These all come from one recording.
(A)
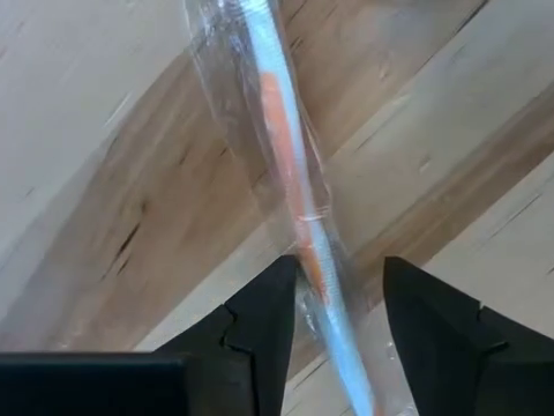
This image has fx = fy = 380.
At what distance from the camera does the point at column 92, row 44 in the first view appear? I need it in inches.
The camera sees the point at column 92, row 44 in the first view at a depth of 3.5 inches.

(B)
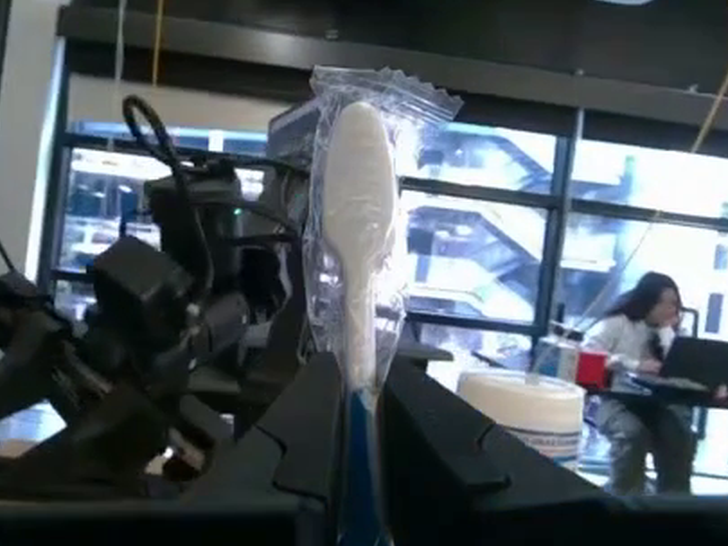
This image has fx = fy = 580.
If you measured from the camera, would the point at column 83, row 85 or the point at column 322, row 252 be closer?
Depth-wise, of the point at column 83, row 85 and the point at column 322, row 252, the nearer is the point at column 322, row 252.

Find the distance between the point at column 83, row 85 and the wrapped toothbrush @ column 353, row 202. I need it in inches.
The wrapped toothbrush @ column 353, row 202 lies at a distance from the point at column 83, row 85 of about 152.1 inches.

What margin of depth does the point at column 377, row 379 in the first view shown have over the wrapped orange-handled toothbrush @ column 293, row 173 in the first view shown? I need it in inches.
The additional distance from the camera to the point at column 377, row 379 in the first view shown, beyond the wrapped orange-handled toothbrush @ column 293, row 173 in the first view shown, is 1.1 inches.

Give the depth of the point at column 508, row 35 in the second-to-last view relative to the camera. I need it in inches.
Relative to the camera, the point at column 508, row 35 in the second-to-last view sits at a depth of 3.6 inches.

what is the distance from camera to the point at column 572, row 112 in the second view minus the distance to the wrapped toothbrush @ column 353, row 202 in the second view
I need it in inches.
With the wrapped toothbrush @ column 353, row 202 in the second view set to zero depth, the point at column 572, row 112 in the second view sits at 140.3 inches.

